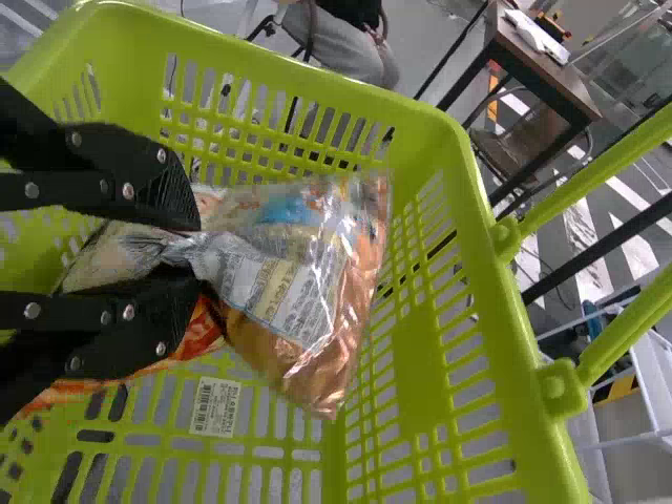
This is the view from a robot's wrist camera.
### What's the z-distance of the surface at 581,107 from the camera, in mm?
about 1035 mm

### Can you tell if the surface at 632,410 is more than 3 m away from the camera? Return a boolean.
false

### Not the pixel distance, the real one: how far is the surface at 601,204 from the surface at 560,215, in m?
about 1.154 m

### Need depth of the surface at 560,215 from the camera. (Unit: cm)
about 323.9 cm

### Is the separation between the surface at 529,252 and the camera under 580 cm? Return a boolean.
true

